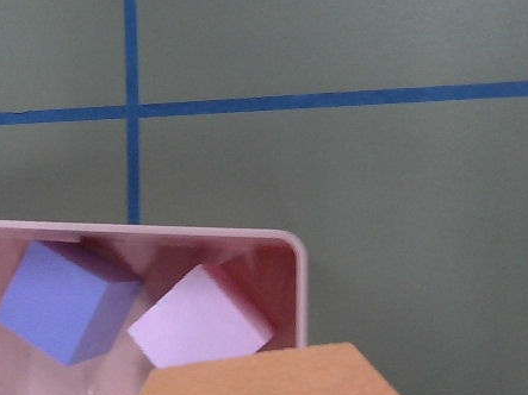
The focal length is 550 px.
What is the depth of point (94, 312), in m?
0.351
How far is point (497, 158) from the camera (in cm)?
35.6
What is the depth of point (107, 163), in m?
0.419
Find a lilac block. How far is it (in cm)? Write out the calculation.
Location: (67, 299)
Edges: (14, 276), (119, 328)
Size in the image = √((119 - 14)² + (328 - 276)²) = 117 px
Physical size ≈ 8.1 cm
Distance from the camera = focal length × physical size / size in the image = 550 × 8.1 / 117 = 38.1 cm
